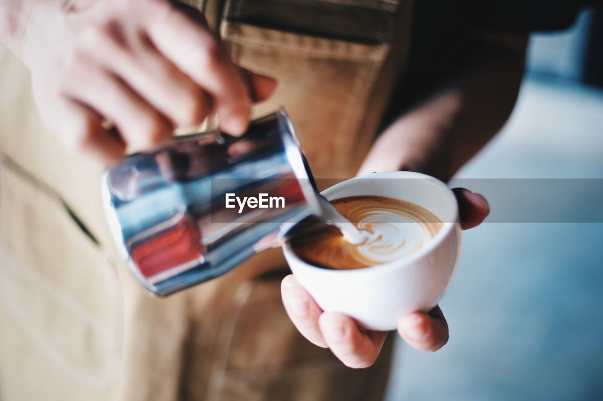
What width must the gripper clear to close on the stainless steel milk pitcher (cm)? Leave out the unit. 6.9
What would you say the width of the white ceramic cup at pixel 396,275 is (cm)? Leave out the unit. 8.4
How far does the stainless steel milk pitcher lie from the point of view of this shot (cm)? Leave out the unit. 29.7
